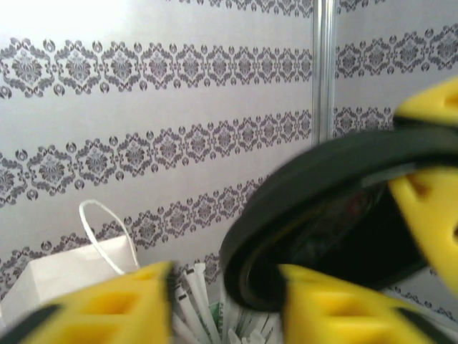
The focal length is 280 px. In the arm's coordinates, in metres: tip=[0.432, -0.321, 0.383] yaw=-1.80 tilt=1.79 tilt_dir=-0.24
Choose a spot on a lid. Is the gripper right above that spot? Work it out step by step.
Lid: at (322, 193)
Where the gripper would land: (226, 277)
Error right in the image ≈ 0.024 m
Error up in the image ≈ -0.019 m, ignoring height (the point only appears above the landing spot because of the viewpoint)
Image right, in the arm's axes = (cos(yaw), sin(yaw)) = (cos(-1.80), sin(-1.80)) = (-0.227, -0.974)
Image up, in the arm's axes = (-sin(yaw), cos(yaw)) = (0.974, -0.227)
Move = error right * image right + error up * image up = 0.024 * (-0.227, -0.974) + (-0.019) * (0.974, -0.227) = (-0.024, -0.019) m
Target = tip + move = (0.432, -0.321) + (-0.024, -0.019) = (0.408, -0.340) m
Distance to move = sqrt((-0.024)^2 + (-0.019)^2) = 0.031 m
Lined up (within 0.02 m)? 0.031 >= 0.02, so no
